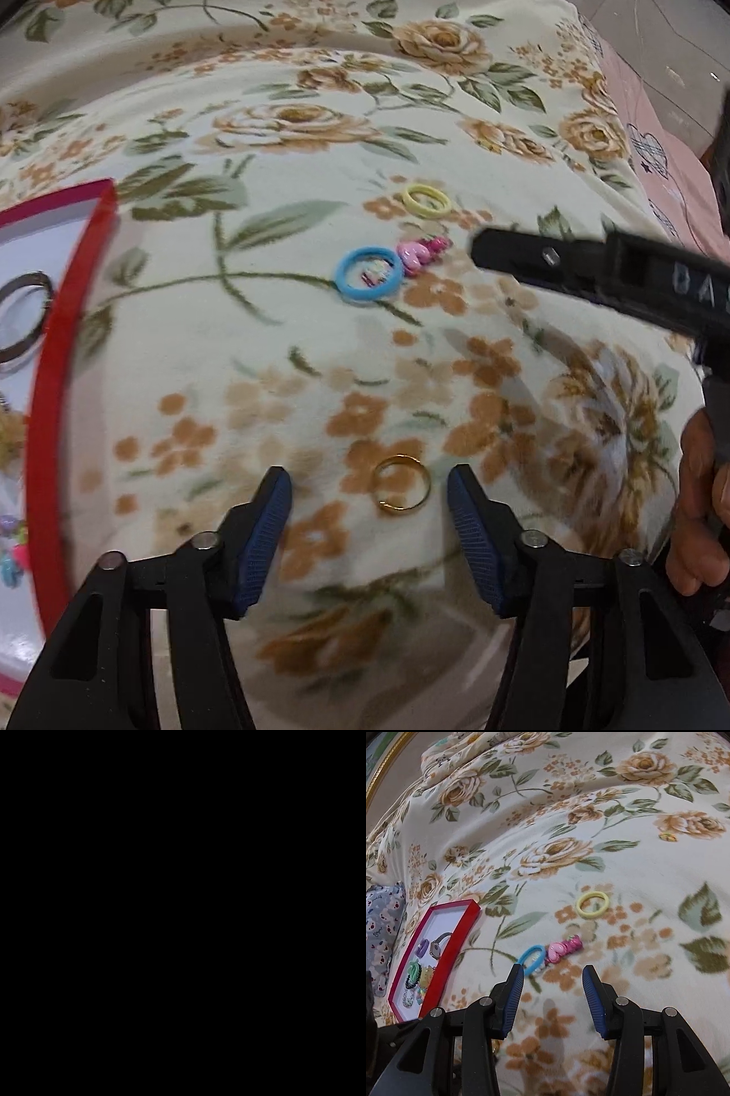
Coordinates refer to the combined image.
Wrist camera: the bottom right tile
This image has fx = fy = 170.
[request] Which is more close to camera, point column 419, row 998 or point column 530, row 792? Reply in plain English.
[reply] Between point column 419, row 998 and point column 530, row 792, the one that comes first in depth is point column 419, row 998.
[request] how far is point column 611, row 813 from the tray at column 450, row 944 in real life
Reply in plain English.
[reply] Between the tray at column 450, row 944 and point column 611, row 813, the distance is 16.2 inches.
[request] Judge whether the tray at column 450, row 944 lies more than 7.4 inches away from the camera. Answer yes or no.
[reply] Yes.
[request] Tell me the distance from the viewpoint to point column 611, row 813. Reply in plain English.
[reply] The image puts point column 611, row 813 at a depth of 12.5 inches.
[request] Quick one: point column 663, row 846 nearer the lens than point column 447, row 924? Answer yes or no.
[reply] Yes.
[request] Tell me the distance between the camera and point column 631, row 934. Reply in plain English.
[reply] The estimated depth of point column 631, row 934 from the camera is 6.1 inches.
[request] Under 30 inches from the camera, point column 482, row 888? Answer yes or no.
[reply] Yes.
